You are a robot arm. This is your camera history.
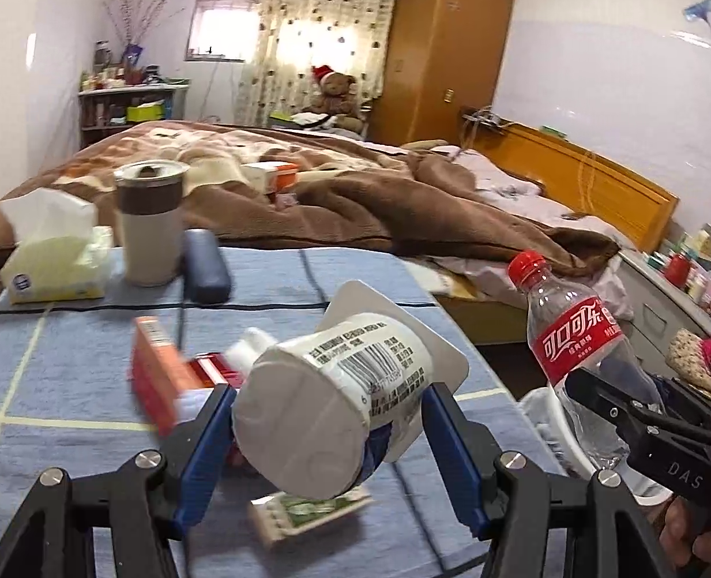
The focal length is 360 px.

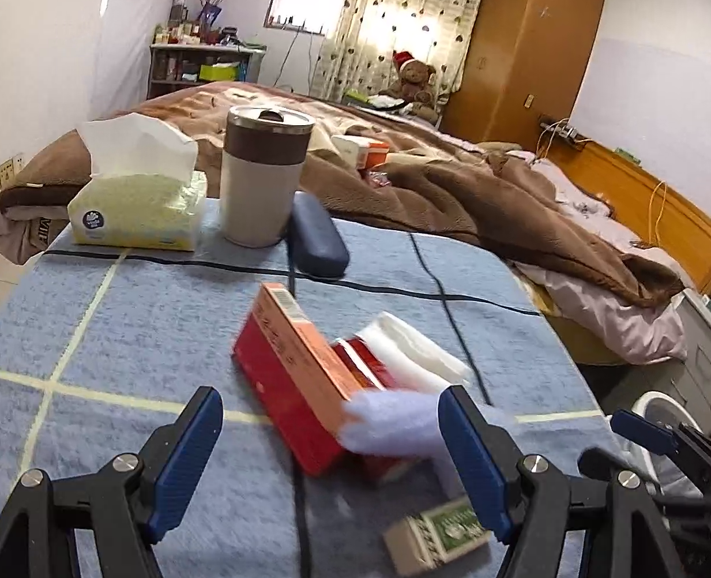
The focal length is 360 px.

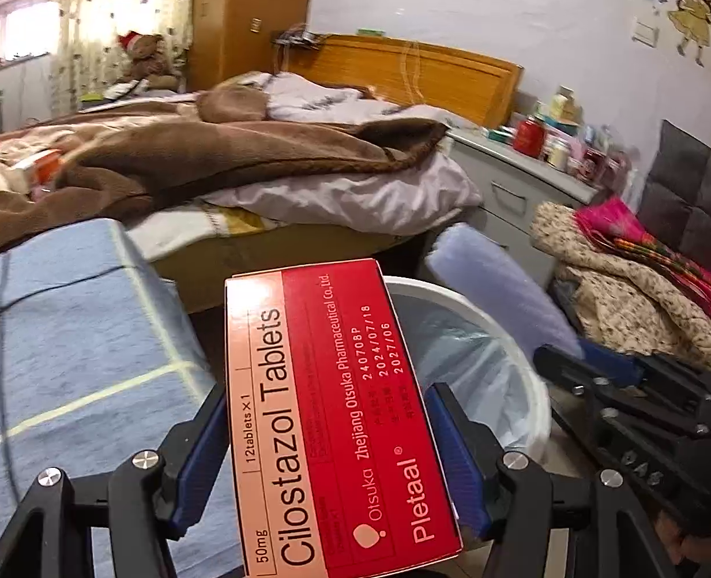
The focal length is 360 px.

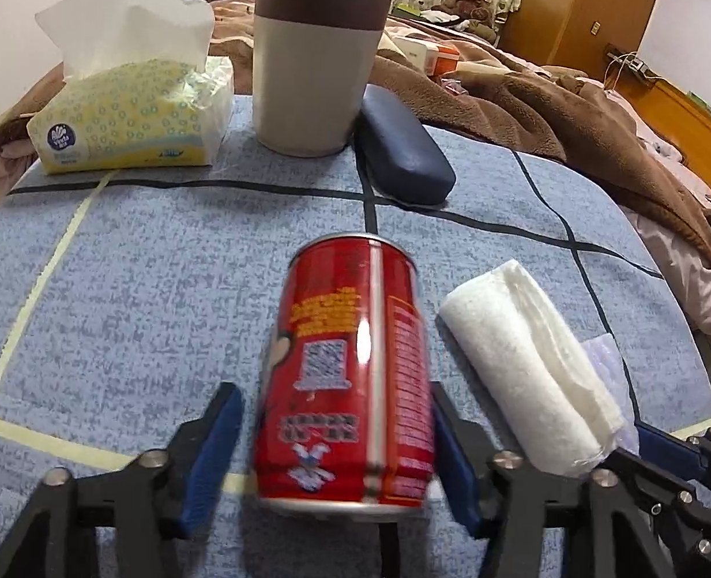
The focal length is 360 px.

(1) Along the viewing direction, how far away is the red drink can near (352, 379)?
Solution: Looks like 8.9 centimeters.
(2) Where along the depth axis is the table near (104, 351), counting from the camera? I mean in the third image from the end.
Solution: That's 20.1 centimeters.
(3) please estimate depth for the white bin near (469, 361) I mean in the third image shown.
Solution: Maybe 34.7 centimeters.
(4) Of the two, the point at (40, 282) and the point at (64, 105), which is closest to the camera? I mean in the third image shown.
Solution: It looks like the point at (40, 282) is nearer.
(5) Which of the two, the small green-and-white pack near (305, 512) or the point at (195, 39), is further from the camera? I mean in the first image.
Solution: The point at (195, 39), I'd say.
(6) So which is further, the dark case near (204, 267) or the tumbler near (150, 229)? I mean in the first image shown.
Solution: The dark case, by depth.
